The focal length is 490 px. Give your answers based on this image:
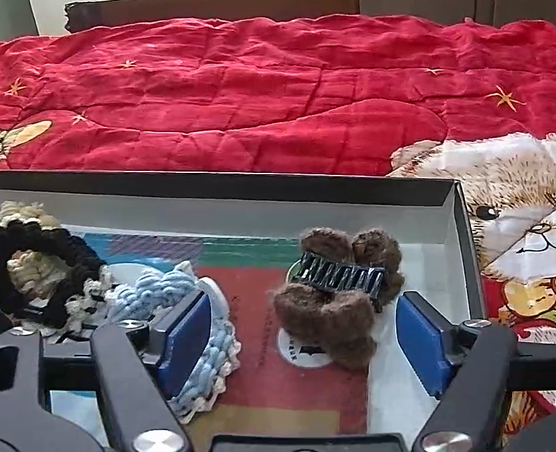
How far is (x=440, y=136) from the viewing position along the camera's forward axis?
1.026ft

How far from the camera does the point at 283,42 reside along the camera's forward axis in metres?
0.448

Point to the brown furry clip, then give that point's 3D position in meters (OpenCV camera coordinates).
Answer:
(343,299), at (0.024, 0.028, 0.182)

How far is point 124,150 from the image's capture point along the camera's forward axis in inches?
13.31

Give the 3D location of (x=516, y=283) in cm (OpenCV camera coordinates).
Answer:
(11.4, 3.0, 21.7)

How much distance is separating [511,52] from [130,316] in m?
0.390

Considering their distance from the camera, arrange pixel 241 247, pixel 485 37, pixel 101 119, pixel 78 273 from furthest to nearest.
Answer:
pixel 485 37 → pixel 101 119 → pixel 241 247 → pixel 78 273

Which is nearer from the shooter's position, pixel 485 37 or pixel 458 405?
pixel 458 405

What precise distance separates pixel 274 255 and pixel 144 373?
165 mm

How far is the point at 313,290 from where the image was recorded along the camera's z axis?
0.190m

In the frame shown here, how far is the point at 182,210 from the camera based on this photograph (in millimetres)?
256

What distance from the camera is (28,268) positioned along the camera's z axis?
0.735 ft

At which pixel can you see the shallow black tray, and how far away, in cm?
(203,182), 24.8 cm

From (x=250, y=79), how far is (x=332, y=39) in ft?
0.341

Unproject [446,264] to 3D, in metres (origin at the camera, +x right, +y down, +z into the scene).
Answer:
(0.077, 0.018, 0.216)

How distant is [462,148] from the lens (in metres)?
0.296

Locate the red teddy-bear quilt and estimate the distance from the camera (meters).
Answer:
(308, 96), 0.366 meters

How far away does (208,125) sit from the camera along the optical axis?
1.154 feet

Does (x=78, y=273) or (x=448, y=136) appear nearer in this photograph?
(x=78, y=273)
